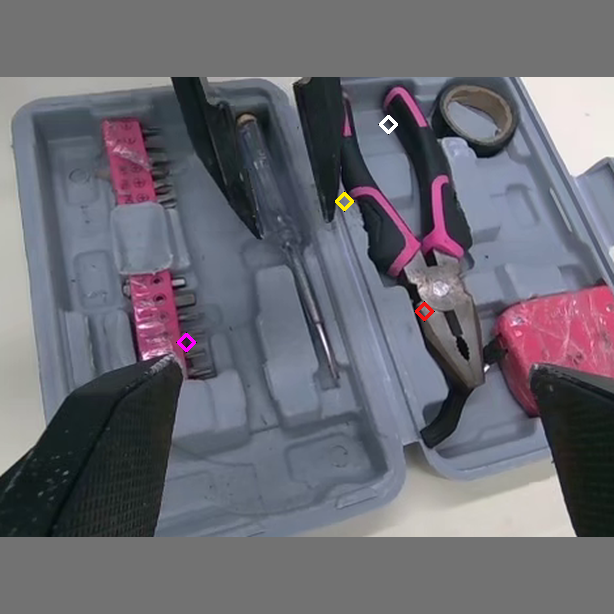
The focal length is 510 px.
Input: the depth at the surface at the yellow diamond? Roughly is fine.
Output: About 231 millimetres.
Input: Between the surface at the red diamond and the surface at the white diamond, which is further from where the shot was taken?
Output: The surface at the white diamond.
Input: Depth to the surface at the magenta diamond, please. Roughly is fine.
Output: About 202 millimetres.
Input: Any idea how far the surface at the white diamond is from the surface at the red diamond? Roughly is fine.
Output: About 104 millimetres.
